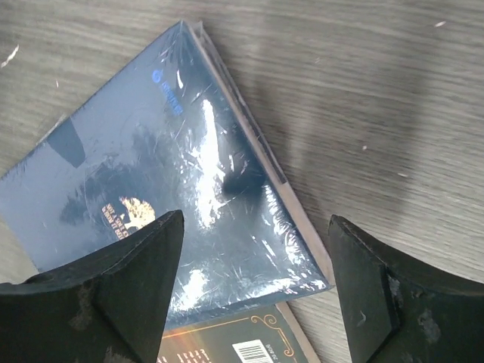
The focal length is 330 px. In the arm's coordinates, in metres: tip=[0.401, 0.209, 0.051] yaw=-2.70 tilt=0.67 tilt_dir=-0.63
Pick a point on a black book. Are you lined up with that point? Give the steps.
Black book: pixel (240, 341)
Where the gripper would land if lowered vertically: (263, 209)
Gap right in the image ~ -0.023 m
Gap up in the image ~ -0.105 m
Image right, in the arm's axes = (cos(yaw), sin(yaw)) = (cos(-2.70), sin(-2.70)) = (-0.904, -0.427)
Image up, in the arm's axes = (-sin(yaw), cos(yaw)) = (0.427, -0.904)
Move = gap right * image right + gap up * image up = -0.023 * (-0.904, -0.427) + (-0.105) * (0.427, -0.904) = (-0.024, 0.105) m
Goal = tip + move = (0.401, 0.209) + (-0.024, 0.105) = (0.377, 0.314) m
Length of the move = sqrt((-0.024)**2 + 0.105**2) = 0.108 m
Lined up (within 0.02 m)? 0.108 >= 0.02, so no
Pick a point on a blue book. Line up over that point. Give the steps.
Blue book: pixel (158, 174)
Where the gripper would land if lowered vertically: (263, 209)
Gap right in the image ~ -0.061 m
Gap up in the image ~ 0.012 m
Image right, in the arm's axes = (cos(yaw), sin(yaw)) = (cos(-2.70), sin(-2.70)) = (-0.904, -0.427)
Image up, in the arm's axes = (-sin(yaw), cos(yaw)) = (0.427, -0.904)
Move = gap right * image right + gap up * image up = -0.061 * (-0.904, -0.427) + 0.012 * (0.427, -0.904) = (0.060, 0.015) m
Goal = tip + move = (0.401, 0.209) + (0.060, 0.015) = (0.461, 0.224) m
Length of the move = sqrt(0.060**2 + 0.015**2) = 0.062 m
Already lined up (within 0.02 m)? 0.062 >= 0.02, so no
